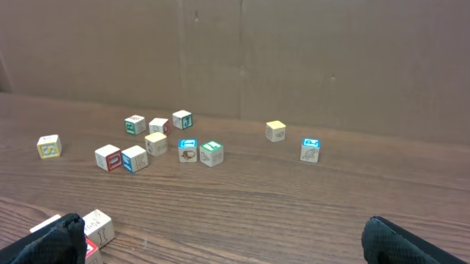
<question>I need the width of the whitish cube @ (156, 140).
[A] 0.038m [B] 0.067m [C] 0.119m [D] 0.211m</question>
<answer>A</answer>
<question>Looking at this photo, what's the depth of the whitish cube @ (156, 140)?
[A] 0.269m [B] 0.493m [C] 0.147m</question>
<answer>B</answer>
